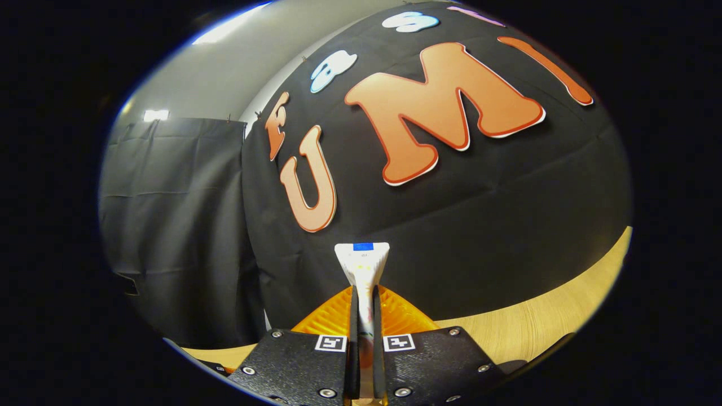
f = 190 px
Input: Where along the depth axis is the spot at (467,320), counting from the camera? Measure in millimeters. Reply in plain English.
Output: Somewhere near 266 mm.
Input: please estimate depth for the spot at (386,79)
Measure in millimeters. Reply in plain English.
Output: Approximately 311 mm.
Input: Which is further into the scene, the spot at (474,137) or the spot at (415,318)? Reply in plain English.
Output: Farther: the spot at (474,137)
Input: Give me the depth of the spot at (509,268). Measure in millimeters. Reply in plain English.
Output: That's 223 mm.
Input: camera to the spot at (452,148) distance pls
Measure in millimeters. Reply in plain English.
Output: 264 mm, roughly.
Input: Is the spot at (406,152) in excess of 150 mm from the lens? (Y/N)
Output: Y.
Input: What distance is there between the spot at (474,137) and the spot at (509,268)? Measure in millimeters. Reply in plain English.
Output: Somewhere around 265 mm.
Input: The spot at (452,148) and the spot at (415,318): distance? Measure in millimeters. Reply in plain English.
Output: About 287 mm.
